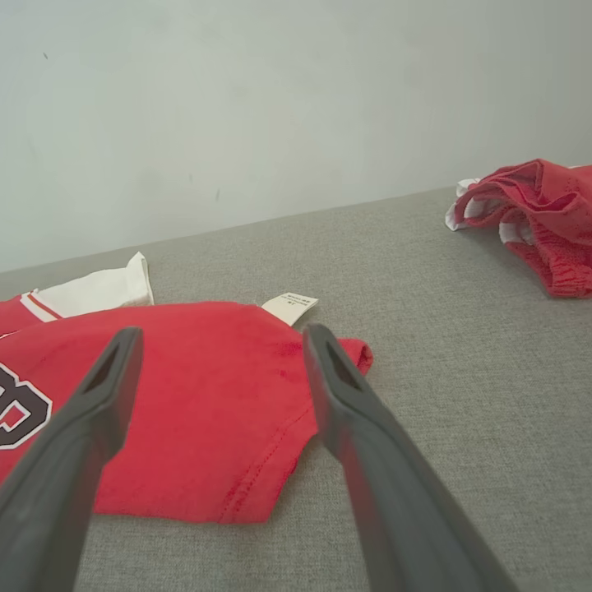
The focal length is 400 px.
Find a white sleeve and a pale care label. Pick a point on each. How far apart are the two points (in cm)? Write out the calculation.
White sleeve: pixel (114, 289), depth ≈ 37.7 cm
Pale care label: pixel (289, 305), depth ≈ 27.9 cm
Offset across the image ≈ 15.4 cm
Depth offset = 37.7 - 27.9 = 9.8 cm
Straight-line distance = sqrt(offset across the image^2 + depth offset^2) = sqrt(15.4^2 + 9.8^2) = 18.3 cm
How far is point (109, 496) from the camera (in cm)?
20.8
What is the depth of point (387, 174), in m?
0.57
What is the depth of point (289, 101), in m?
0.54
